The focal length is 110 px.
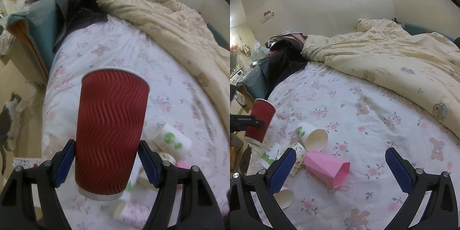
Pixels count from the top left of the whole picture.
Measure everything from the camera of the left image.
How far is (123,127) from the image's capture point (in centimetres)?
9.2

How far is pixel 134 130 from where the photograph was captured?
0.098 m

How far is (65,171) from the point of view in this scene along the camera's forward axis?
0.074 meters

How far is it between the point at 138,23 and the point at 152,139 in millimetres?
564

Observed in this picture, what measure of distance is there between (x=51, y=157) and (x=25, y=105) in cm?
83.3

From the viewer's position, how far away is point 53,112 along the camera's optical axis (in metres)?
0.220

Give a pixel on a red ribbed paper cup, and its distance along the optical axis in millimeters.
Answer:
[111, 127], 90 millimeters

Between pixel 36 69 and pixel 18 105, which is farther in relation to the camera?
pixel 18 105

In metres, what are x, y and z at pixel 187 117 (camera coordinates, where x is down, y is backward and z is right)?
(0.008, -0.296, 0.233)

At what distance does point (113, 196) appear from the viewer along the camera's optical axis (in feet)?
0.290

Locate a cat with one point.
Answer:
(7,122)

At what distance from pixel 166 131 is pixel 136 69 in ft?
0.672

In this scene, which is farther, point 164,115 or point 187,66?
point 187,66

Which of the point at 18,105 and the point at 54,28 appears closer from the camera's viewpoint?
the point at 54,28

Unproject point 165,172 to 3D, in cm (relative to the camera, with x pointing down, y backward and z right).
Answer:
(4.3, -6.8, 3.9)

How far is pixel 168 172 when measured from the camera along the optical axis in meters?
0.065

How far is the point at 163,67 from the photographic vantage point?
345 mm

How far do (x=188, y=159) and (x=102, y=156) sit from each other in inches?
11.62

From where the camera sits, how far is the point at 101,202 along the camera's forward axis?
0.603 ft
